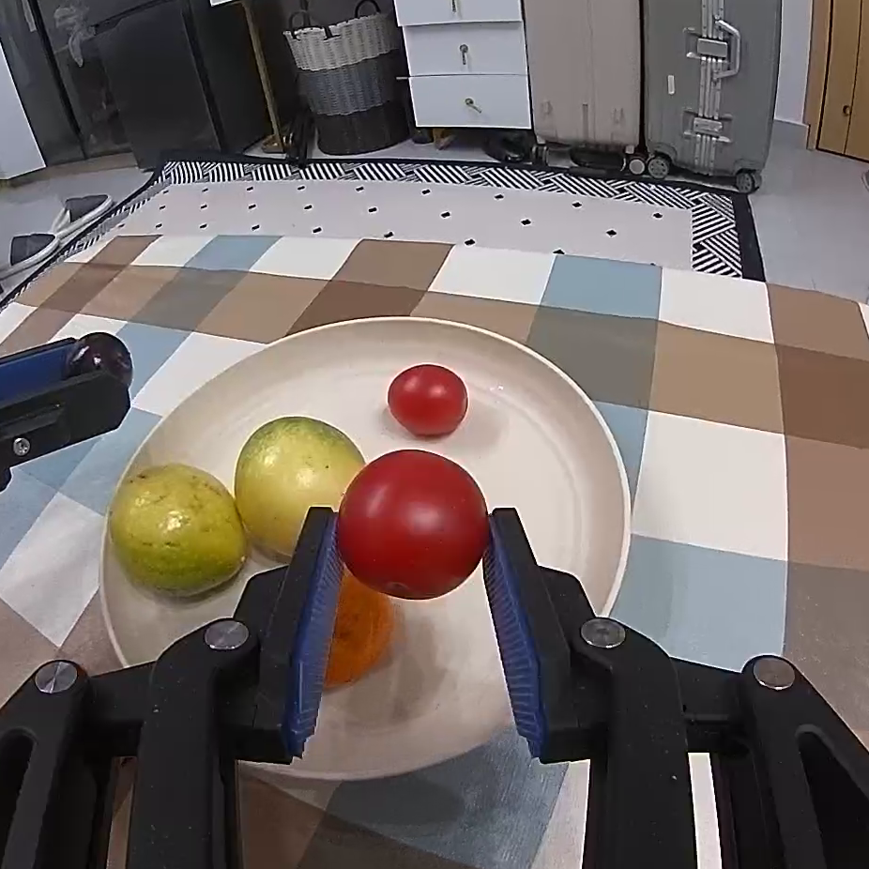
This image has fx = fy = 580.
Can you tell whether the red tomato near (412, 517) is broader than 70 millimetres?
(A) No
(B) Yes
A

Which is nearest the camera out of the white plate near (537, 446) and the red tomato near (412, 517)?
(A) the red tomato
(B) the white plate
A

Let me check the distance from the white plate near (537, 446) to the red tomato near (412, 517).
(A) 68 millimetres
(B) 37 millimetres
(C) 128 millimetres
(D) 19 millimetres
C

